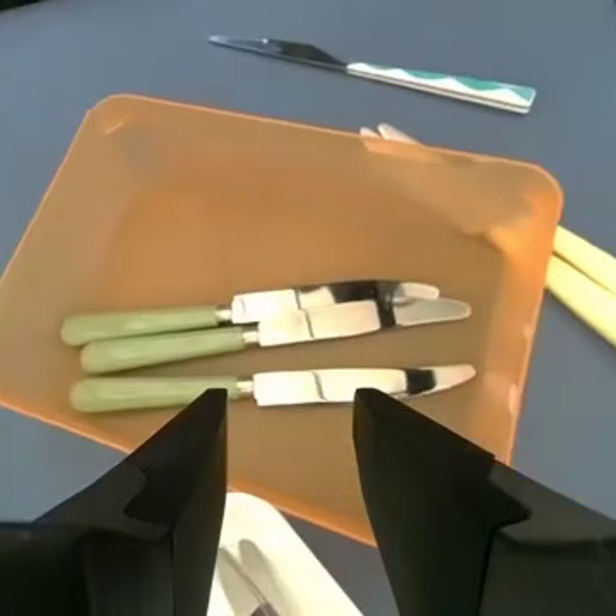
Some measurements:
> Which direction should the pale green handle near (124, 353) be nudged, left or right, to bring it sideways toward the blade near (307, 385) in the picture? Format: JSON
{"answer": "right"}
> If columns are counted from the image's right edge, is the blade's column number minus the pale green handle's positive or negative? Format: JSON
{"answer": "negative"}
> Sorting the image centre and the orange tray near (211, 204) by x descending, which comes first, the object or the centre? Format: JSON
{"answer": "the centre"}
